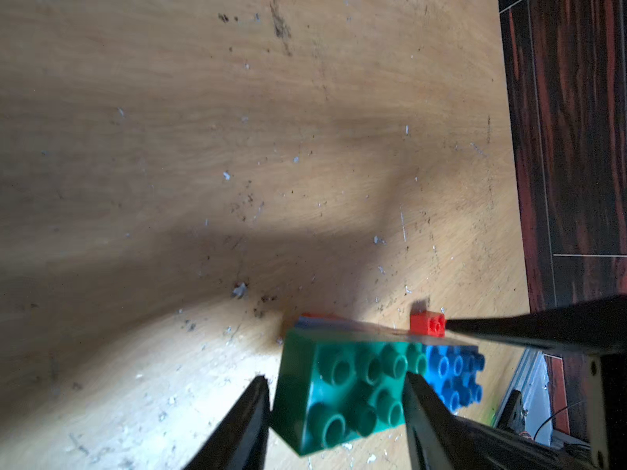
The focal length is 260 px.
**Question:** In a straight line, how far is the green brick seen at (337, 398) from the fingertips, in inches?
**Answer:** 0.3

